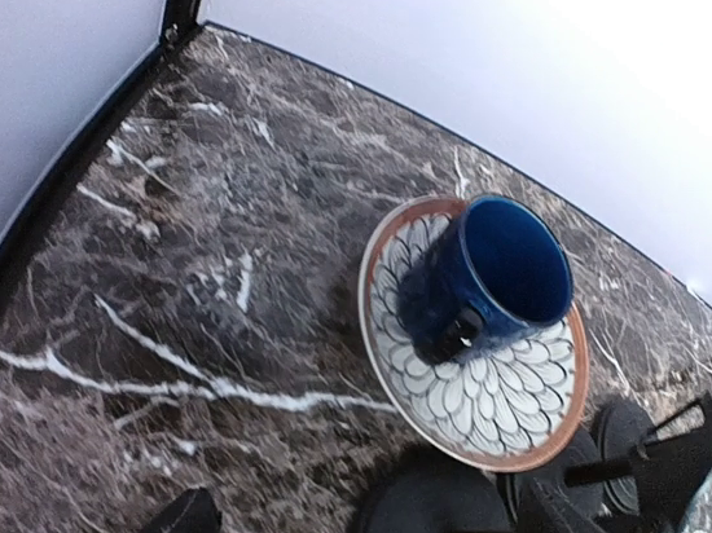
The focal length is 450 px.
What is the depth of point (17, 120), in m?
0.216
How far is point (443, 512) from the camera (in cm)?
23.7
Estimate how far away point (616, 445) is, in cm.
32.7
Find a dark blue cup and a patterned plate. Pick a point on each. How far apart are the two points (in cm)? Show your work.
Dark blue cup: pixel (492, 252), depth ≈ 29.4 cm
Patterned plate: pixel (504, 410), depth ≈ 29.9 cm
Gap in the image plane ≈ 11.4 cm
Depth gap = 29.9 - 29.4 = 0.5 cm
Total distance = √(gap in the image plane² + depth gap²) = √(11.4² + 0.5²) = 11.4 cm
